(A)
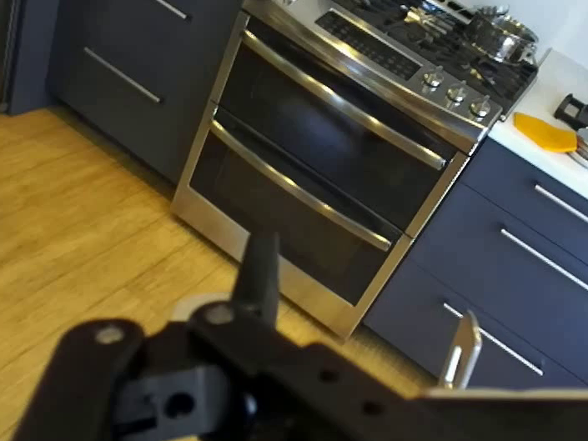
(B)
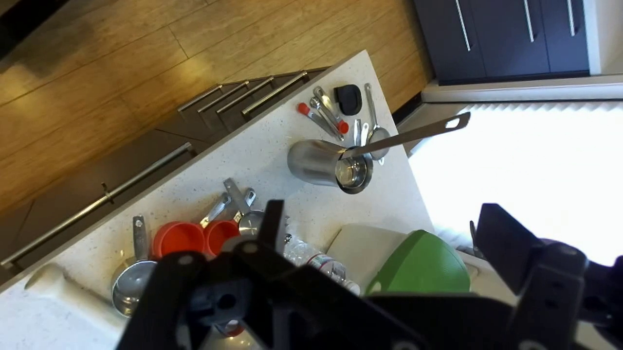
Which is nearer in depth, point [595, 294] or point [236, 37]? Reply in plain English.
I'd say point [595, 294].
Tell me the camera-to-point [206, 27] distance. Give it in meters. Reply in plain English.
Point [206, 27] sits about 1.39 m away.
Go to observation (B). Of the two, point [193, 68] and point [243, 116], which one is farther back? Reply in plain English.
Point [193, 68], by depth.
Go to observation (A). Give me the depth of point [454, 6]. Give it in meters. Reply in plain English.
Depth: 2.06 m.
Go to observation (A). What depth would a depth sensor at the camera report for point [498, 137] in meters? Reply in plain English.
1.54 m or so.
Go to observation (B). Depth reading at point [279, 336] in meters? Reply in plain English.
That's 0.10 m.
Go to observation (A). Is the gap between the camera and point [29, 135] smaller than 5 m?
yep
